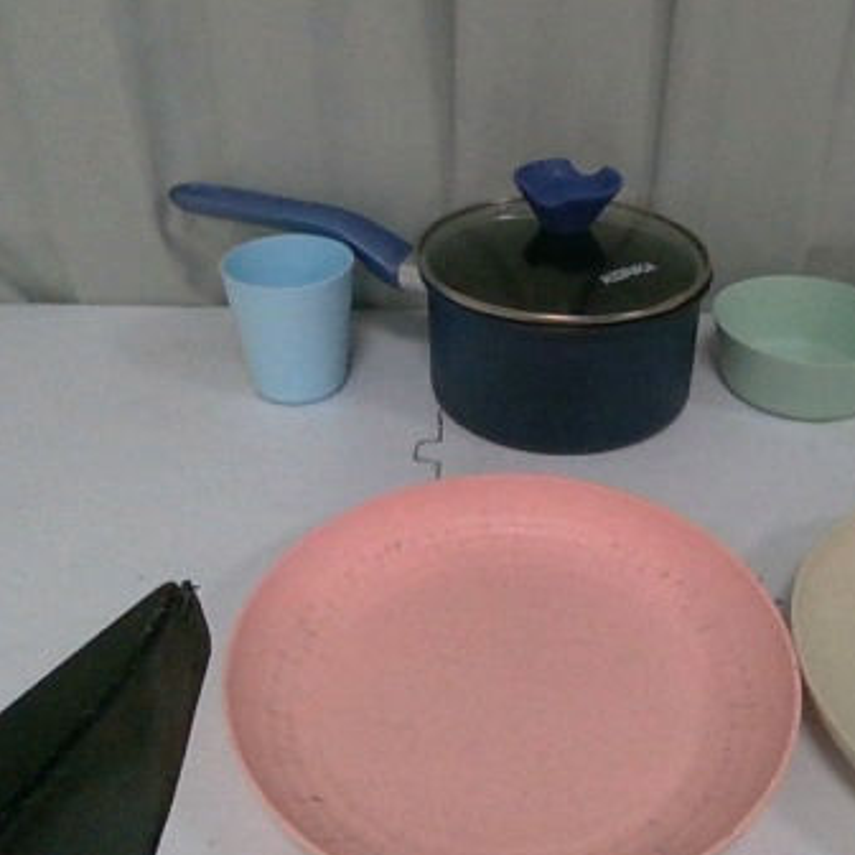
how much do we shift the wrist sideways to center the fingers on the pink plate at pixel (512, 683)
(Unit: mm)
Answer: 5 millimetres left
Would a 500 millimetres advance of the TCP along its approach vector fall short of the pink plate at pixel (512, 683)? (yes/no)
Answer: No
